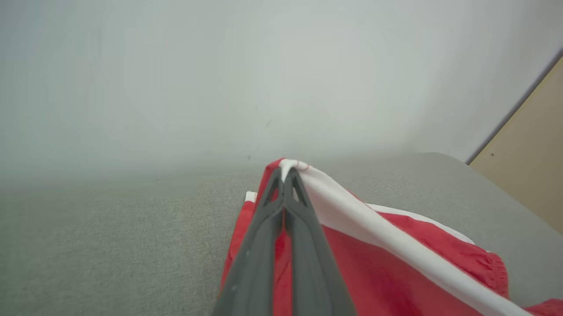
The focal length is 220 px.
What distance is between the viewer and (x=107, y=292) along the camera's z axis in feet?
0.531

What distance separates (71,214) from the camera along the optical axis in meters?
0.216

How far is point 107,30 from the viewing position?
0.840 ft

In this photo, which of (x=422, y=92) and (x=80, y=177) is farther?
(x=422, y=92)

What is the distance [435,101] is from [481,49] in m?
0.180

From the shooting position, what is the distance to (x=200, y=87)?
1.121ft

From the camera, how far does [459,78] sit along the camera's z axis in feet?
2.003

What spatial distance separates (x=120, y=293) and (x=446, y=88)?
81.6 cm

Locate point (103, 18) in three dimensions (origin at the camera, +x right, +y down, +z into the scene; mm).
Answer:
(-211, -160, 247)

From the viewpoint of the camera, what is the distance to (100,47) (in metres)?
0.262

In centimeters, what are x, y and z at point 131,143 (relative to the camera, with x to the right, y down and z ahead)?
(-24.2, -1.3, 34.9)

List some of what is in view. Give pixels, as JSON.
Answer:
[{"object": "beige panel", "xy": [528, 163]}, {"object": "garment", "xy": [396, 263]}]

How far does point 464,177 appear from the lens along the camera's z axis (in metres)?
0.440

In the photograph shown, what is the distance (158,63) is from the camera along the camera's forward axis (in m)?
0.299

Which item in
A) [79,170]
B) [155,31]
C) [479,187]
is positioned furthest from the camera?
[479,187]

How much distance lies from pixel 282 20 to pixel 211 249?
33.2 centimetres

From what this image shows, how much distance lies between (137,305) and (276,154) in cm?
36.9

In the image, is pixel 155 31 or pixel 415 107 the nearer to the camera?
pixel 155 31
